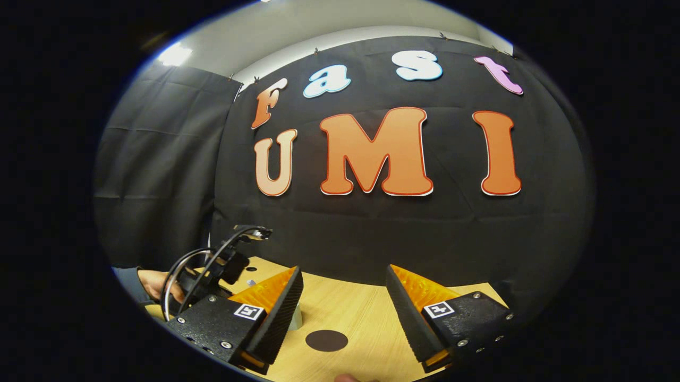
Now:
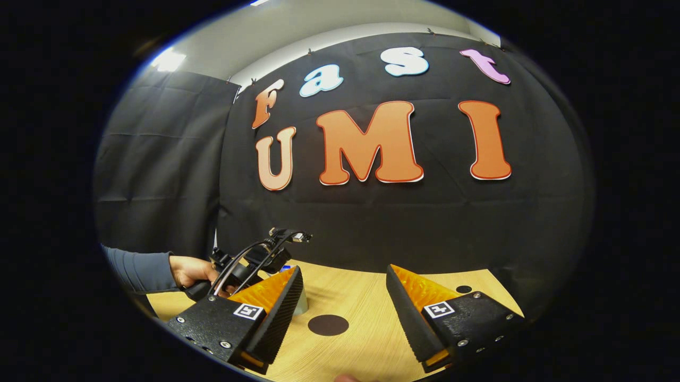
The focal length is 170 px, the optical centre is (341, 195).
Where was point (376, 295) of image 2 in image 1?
[376, 309]
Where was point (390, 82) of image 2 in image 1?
[401, 86]
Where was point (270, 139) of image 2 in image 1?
[269, 141]
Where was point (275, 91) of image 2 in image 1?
[278, 90]
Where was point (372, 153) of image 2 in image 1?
[379, 162]
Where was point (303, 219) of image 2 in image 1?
[301, 228]
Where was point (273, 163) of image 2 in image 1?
[272, 167]
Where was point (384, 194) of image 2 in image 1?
[390, 207]
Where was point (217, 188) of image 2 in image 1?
[213, 189]
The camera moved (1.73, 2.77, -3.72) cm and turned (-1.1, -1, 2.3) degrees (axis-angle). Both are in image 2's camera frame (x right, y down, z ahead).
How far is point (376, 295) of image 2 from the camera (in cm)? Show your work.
Match in image 1: (376, 309)
Lens distortion: too large to triangulate
Depth by eye ≈ 41.8 cm
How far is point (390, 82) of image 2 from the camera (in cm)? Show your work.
Match in image 1: (401, 86)
Lens distortion: too large to triangulate
Depth by eye ≈ 45.4 cm
